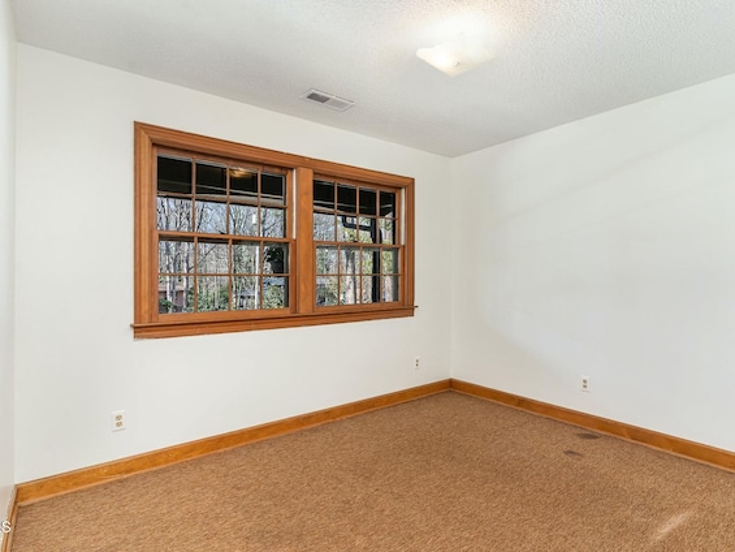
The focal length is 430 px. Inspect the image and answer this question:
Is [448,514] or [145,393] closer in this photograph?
[448,514]

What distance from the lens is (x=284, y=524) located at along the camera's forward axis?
2.27 metres

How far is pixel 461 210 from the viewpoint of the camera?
4.77 meters

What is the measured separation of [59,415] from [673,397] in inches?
163

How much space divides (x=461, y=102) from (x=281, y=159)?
151 centimetres

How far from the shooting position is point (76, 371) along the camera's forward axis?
2716 millimetres

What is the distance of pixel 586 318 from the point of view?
363 centimetres

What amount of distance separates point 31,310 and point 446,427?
304 cm

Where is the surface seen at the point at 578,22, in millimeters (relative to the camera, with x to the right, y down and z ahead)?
(1118, -1341, 2230)

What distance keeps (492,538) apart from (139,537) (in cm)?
175

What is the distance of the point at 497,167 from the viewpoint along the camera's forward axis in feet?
14.3

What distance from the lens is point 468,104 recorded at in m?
3.36

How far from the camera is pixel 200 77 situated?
2.94 m

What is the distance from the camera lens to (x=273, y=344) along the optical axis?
3.56 meters

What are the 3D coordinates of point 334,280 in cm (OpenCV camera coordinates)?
(-30, 4, 410)

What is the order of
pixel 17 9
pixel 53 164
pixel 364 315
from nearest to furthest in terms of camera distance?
pixel 17 9
pixel 53 164
pixel 364 315

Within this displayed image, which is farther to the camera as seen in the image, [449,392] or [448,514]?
[449,392]

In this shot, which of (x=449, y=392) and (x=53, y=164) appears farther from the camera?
(x=449, y=392)

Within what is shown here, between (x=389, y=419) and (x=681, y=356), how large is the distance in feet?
7.73

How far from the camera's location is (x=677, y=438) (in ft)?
9.99

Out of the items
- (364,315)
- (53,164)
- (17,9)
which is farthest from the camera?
(364,315)

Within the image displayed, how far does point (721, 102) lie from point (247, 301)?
12.3ft

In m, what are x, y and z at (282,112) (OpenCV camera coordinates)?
(-0.69, -1.34, 3.57)
